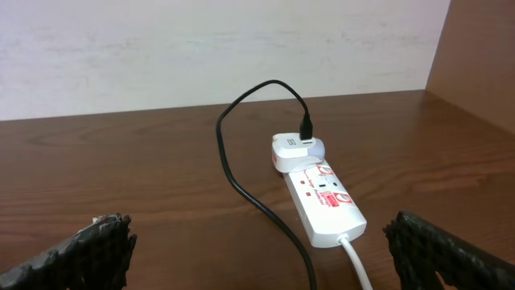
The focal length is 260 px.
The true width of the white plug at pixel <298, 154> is 6.9 cm.
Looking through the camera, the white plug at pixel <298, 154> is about 34.0 cm away.
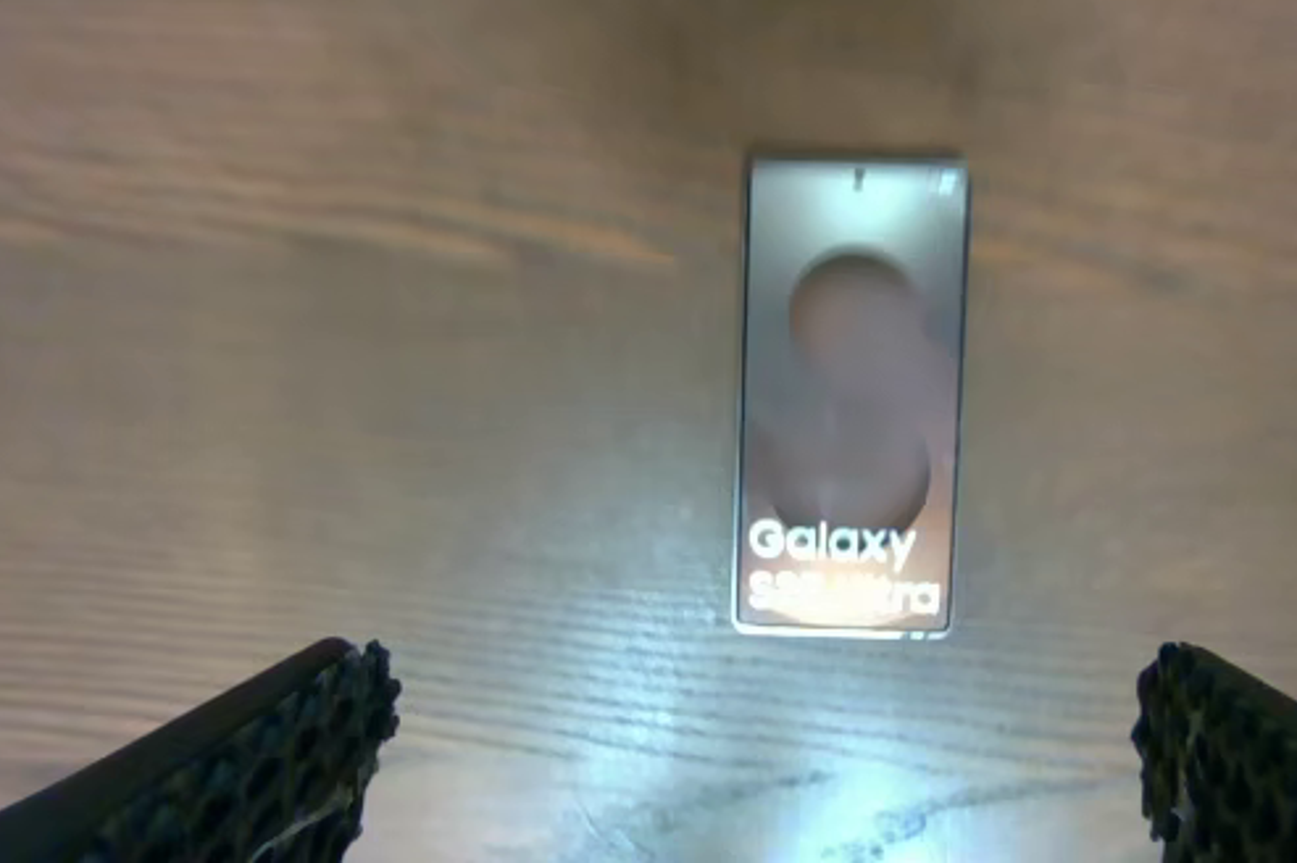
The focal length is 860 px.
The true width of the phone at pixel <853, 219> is 7.7 cm.
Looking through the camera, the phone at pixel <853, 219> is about 29.9 cm away.
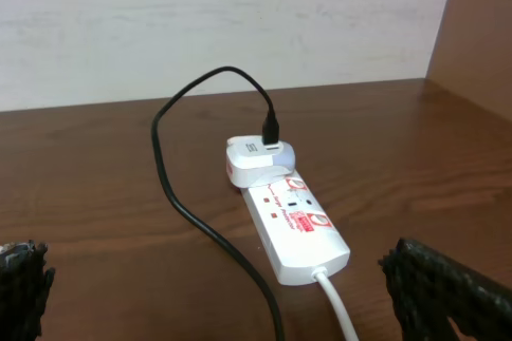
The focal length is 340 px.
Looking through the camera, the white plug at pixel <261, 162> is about 34.2 cm away.
